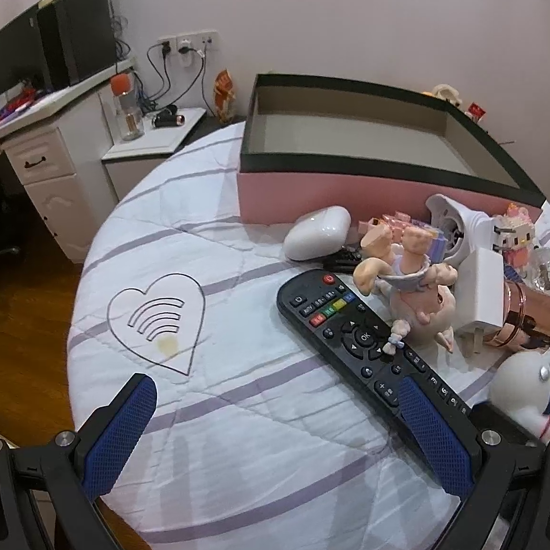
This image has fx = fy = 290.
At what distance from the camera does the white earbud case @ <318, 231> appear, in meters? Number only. 0.178
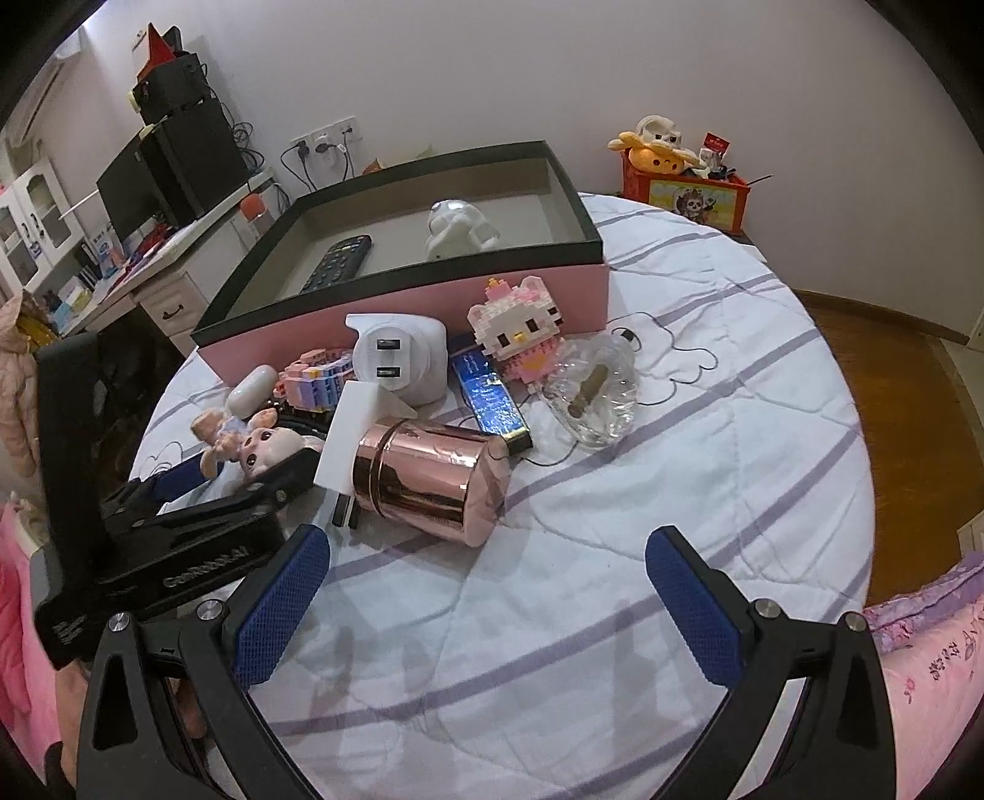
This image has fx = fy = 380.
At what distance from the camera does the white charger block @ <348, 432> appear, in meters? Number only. 0.154
